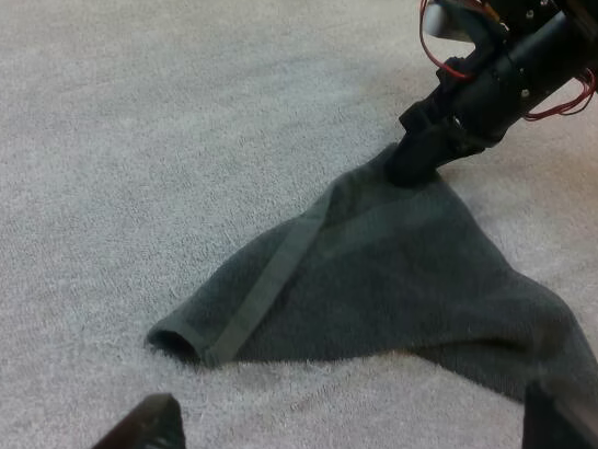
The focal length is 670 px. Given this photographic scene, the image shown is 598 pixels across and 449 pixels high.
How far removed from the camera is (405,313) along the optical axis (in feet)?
1.506

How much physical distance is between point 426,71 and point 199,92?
0.215 metres

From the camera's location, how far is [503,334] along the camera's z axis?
45.7 centimetres

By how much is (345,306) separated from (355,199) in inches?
3.47

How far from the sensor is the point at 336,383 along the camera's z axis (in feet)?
1.385

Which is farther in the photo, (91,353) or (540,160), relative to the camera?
(540,160)

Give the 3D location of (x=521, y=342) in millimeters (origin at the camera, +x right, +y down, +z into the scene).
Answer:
(154, 81, 457)

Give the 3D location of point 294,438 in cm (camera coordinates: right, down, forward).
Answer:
(-0.3, 12.7, 39.6)

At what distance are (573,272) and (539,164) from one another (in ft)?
0.352

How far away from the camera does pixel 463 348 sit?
456 millimetres

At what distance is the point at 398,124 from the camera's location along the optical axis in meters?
0.564

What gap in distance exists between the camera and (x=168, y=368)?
0.401 m

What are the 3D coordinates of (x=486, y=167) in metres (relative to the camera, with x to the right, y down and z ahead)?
(0.159, -0.049, 0.562)

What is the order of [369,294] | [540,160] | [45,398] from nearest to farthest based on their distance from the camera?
[45,398] < [369,294] < [540,160]

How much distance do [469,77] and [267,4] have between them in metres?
0.241

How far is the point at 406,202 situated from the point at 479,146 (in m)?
0.069

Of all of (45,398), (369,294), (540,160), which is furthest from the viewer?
(540,160)

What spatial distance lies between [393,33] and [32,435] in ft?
1.522

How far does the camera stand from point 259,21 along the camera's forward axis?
1.951 ft

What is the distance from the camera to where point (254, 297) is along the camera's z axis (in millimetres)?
438

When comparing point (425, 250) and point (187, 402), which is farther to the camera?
point (425, 250)

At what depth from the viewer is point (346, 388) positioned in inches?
16.62

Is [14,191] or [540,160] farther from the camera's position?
[540,160]
